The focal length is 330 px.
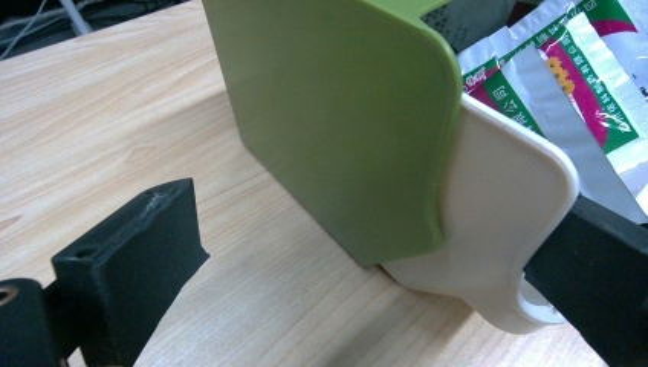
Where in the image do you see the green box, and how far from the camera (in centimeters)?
(336, 121), 11.6 centimeters

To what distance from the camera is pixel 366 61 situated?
0.089m

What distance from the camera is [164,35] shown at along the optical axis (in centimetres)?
31.6

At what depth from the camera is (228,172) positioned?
0.703 ft

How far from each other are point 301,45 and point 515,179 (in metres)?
0.077

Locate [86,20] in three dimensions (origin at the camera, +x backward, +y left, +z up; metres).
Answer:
(-1.565, 1.132, 0.777)

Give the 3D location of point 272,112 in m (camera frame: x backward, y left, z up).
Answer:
(-0.157, 0.024, 0.034)

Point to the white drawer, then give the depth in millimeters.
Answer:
(497,213), 75 millimeters

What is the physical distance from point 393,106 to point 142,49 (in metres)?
0.300

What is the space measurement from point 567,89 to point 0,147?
1.124 feet

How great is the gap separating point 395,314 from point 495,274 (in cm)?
8.2

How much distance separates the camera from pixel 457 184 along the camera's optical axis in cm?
8.2

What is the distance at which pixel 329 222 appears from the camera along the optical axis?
0.574 feet

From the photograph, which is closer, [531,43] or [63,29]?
[531,43]

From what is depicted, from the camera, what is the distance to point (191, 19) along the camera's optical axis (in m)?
0.335

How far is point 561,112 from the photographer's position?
143mm

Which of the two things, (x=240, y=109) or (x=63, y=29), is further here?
(x=63, y=29)

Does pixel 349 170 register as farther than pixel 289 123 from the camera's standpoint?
No

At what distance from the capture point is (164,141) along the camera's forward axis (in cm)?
23.1
